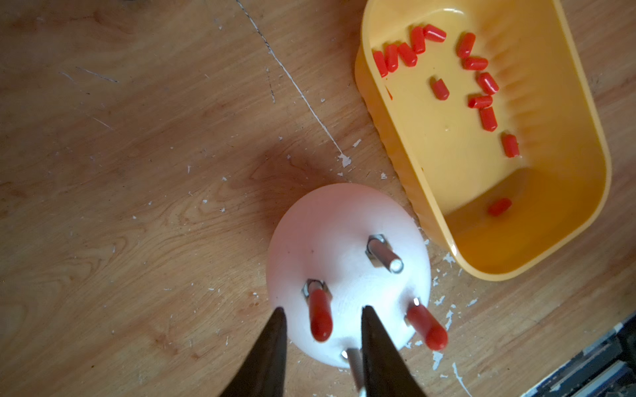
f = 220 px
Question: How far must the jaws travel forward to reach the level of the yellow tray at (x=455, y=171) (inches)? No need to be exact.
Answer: about 6 inches

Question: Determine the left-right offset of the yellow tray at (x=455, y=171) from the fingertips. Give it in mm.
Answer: right: 146 millimetres

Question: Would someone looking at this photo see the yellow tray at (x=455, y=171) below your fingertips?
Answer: no

